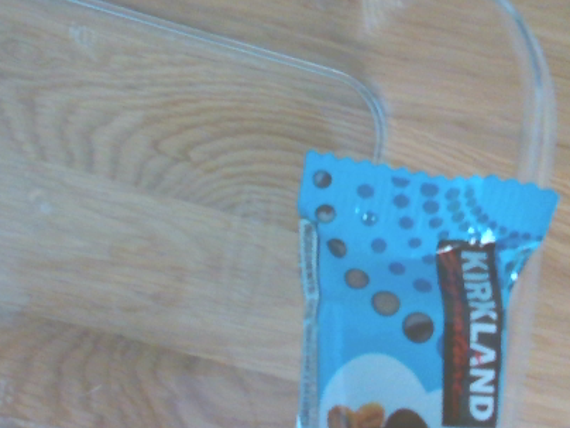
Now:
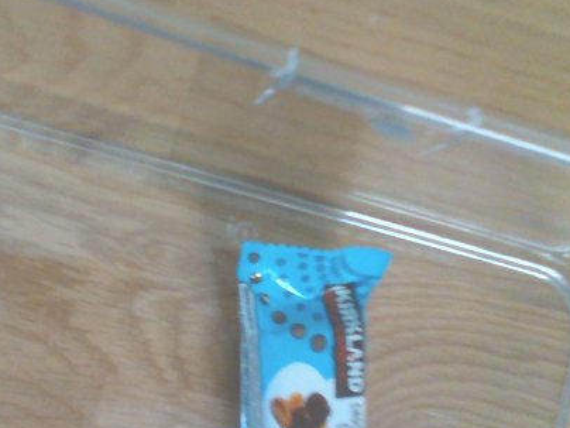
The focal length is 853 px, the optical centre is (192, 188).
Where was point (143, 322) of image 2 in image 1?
[3, 104]
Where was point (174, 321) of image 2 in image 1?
[29, 104]
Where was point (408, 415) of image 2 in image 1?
[231, 189]
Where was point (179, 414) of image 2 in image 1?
[35, 179]
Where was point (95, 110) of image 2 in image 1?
out of view
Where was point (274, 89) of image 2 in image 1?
out of view
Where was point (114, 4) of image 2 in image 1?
out of view
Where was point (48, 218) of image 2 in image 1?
out of view
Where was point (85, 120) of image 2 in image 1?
out of view
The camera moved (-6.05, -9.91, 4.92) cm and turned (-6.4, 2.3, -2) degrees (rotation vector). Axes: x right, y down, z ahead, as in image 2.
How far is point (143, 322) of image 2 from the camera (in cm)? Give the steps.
In image 1: (3, 104)
Lens distortion: small
Corrected for the turn = (3, 104) rotated by (6.4, -2.3, 2) degrees = (-32, -2)
Shift in y = -2 − 322 = -324 px
Pixels from centre = -2 − 188 = -190 px
Depth = (focal length × move down − pixels from centre × move ahead) / shift = (853 × (-9.91) − (-190) × 4.92) / (-324) = (-8453.23 − (-934.8)) / (-324) = -7518.43 / (-324) = 23.2 cm
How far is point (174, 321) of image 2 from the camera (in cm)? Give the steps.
In image 1: (29, 104)
Lens distortion: small
Corrected for the turn = (29, 104) rotated by (6.4, -2.3, 2) degrees = (-5, -1)
Shift in y = -1 − 321 = -322 px
Pixels from centre = -1 − 188 = -189 px
Depth = (focal length × move down − pixels from centre × move ahead) / shift = (853 × (-9.91) − (-189) × 4.92) / (-322) = (-8453.23 − (-929.88)) / (-322) = -7523.35 / (-322) = 23.4 cm
